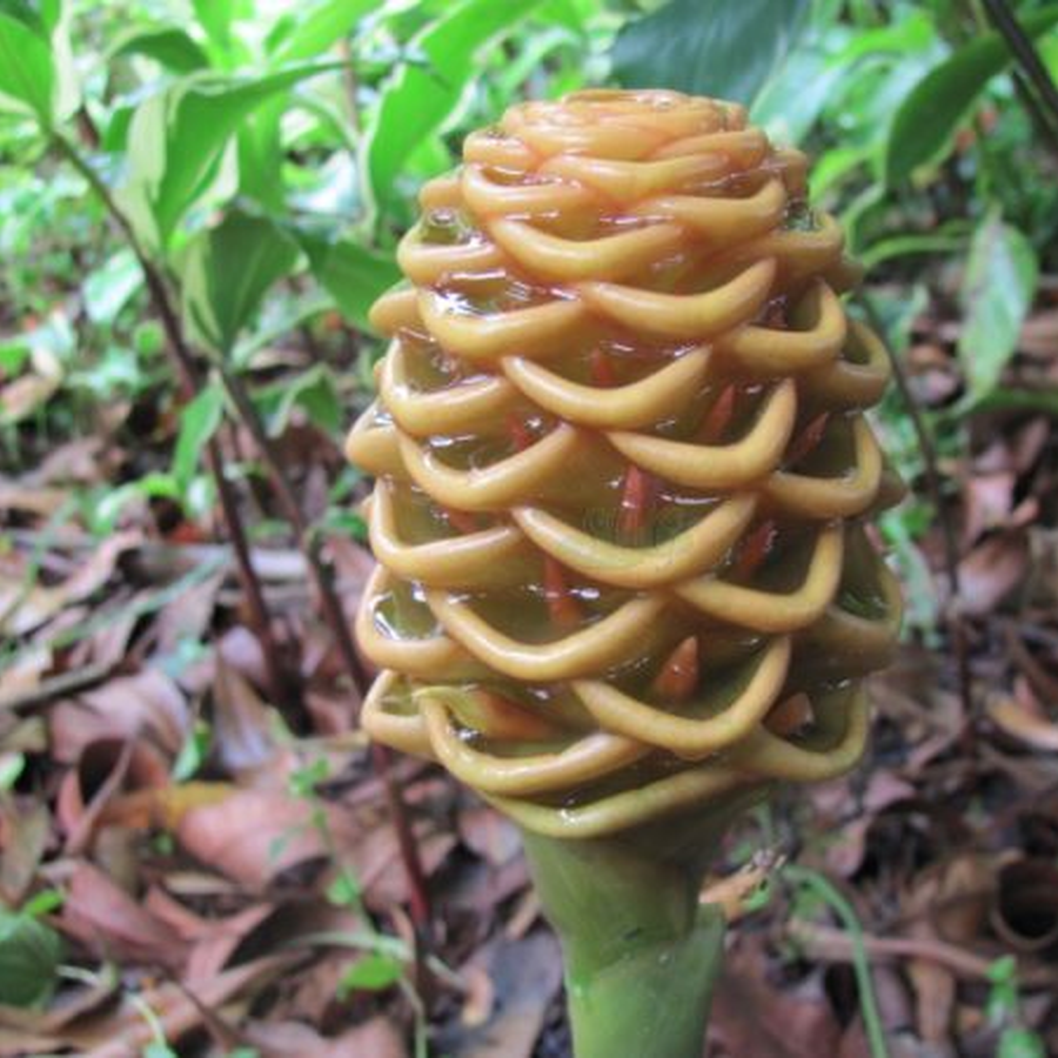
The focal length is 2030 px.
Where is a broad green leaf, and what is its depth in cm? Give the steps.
Position in the image: (189, 144)
Endpoints: (125, 212), (313, 64)
Span in the image = sqrt((313 - 125)^2 + (212 - 64)^2) = 239 px
Physical span ≈ 10.0 cm
Distance = focal length * physical span / span in the image = 2030 * 10.0 / 239 = 84.9 cm
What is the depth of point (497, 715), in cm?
64.0
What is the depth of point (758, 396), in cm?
63.5
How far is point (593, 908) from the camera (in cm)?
68.0
